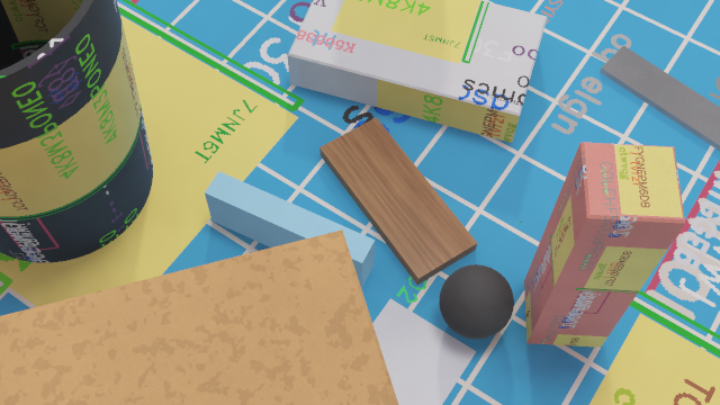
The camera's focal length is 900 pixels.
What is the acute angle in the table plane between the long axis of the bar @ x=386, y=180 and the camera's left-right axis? 57°
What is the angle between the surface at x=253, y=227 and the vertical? 0°
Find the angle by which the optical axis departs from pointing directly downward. 30°
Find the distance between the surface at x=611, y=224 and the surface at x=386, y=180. 126mm
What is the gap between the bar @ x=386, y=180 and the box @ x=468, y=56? 9mm
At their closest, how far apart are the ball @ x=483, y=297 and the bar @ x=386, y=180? 9mm
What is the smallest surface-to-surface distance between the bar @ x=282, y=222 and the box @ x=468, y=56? 63mm
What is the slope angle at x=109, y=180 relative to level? 86°
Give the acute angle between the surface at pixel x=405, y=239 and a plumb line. 90°
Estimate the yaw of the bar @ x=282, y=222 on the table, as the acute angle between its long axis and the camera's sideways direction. 26°
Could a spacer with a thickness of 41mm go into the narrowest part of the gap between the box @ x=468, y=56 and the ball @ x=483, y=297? Yes
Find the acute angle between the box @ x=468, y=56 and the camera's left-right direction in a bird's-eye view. 18°
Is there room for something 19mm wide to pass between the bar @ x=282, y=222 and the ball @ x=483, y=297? Yes
